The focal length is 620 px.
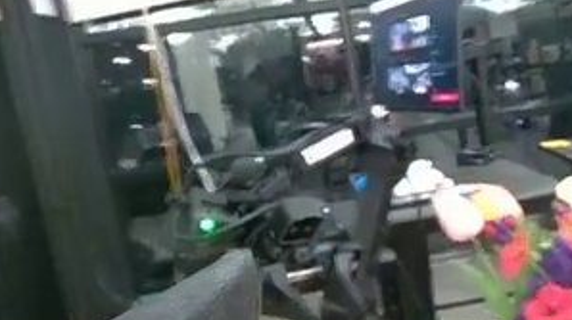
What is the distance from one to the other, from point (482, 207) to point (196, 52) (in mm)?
3323

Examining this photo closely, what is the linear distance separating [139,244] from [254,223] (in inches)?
128.96

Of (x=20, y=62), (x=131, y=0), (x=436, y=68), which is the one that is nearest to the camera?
(x=20, y=62)

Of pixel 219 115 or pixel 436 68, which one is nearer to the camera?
pixel 436 68

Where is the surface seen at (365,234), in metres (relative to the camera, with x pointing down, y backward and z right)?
(0.110, -0.913, 0.119)

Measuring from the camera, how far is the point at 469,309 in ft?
9.770

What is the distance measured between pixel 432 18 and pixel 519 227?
1.035 meters

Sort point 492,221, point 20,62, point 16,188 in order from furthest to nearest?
point 16,188, point 20,62, point 492,221

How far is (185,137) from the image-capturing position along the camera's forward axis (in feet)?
12.236

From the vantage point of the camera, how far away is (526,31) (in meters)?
3.569

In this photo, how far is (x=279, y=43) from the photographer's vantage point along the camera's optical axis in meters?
3.654

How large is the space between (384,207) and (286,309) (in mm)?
287

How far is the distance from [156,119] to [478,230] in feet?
11.131

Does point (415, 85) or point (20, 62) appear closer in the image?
point (20, 62)

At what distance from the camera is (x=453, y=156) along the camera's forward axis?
5.885 ft

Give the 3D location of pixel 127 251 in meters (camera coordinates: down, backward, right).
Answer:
(0.543, -3.896, -0.904)

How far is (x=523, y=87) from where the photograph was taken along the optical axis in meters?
3.625

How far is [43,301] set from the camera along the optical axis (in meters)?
3.114

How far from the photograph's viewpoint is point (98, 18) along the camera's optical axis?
12.137 ft

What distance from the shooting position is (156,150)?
3.794 m

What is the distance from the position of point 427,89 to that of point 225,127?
2370mm

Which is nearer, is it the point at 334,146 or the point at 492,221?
the point at 492,221

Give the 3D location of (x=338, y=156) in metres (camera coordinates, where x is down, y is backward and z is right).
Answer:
(-0.006, -0.914, 0.079)
